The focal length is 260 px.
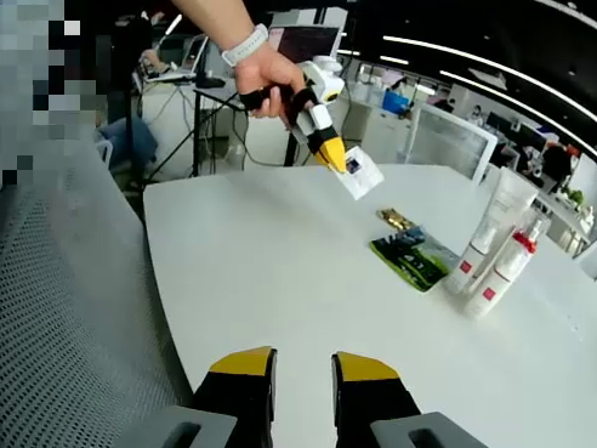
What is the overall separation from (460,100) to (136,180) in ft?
20.88

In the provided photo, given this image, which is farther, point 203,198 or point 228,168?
point 228,168

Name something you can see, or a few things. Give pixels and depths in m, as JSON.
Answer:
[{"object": "sachet", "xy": [358, 174], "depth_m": 0.350}]

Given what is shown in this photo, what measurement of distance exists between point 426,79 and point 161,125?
5713 millimetres

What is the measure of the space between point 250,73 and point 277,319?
307 millimetres

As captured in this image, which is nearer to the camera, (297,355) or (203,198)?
(297,355)

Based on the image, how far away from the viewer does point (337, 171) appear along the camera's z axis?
345mm

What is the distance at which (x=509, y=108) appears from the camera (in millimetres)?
3729

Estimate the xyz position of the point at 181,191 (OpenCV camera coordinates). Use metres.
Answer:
(-0.201, -0.057, 0.407)

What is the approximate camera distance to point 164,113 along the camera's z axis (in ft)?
4.50

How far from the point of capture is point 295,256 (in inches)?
12.65

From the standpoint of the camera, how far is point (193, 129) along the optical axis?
1.50m

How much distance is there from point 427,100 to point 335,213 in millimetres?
5987

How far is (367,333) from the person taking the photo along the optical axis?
239mm

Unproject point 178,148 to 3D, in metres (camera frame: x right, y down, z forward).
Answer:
(-0.795, -0.505, 1.528)

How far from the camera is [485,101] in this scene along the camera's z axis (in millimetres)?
4149

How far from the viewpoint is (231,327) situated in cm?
22.0

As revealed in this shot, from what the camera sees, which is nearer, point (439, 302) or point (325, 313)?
point (325, 313)
